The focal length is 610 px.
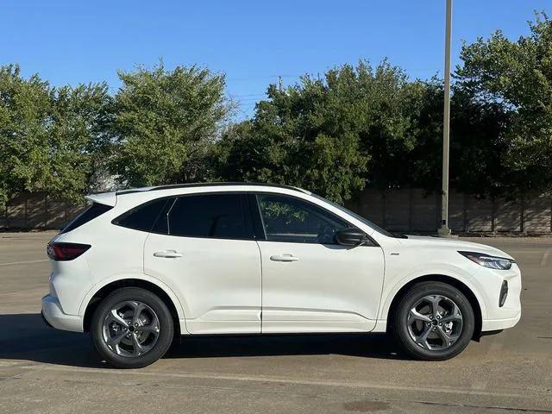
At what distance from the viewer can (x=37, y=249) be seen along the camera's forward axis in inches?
886

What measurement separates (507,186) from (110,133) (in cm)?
2070

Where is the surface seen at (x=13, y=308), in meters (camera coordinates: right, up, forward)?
(-4.19, -1.62, 9.70)

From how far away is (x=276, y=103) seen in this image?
30781 millimetres

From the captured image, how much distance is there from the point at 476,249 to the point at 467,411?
2.06 m

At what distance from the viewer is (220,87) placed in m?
33.0

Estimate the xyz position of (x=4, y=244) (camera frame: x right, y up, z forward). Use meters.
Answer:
(-11.31, -1.56, 25.38)

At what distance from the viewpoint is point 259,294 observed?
20.2ft

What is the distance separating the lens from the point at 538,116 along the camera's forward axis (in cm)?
2481

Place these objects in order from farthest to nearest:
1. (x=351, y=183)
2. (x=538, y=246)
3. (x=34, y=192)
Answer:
(x=34, y=192) > (x=351, y=183) > (x=538, y=246)

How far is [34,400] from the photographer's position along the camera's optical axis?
5.29m

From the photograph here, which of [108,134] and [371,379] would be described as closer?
[371,379]

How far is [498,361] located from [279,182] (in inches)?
917

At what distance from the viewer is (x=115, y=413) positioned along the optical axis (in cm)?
496

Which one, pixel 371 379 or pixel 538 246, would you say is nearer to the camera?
pixel 371 379

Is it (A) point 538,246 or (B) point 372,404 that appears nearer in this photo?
(B) point 372,404

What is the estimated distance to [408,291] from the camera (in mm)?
6270

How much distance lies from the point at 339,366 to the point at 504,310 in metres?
1.82

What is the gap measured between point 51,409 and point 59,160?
28.2m

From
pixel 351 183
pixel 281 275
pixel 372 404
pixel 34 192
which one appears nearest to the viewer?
pixel 372 404

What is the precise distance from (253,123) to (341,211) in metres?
25.4

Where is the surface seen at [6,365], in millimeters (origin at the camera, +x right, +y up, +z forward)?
(-2892, -1698, 6527)

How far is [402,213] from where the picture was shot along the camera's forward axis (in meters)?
31.1
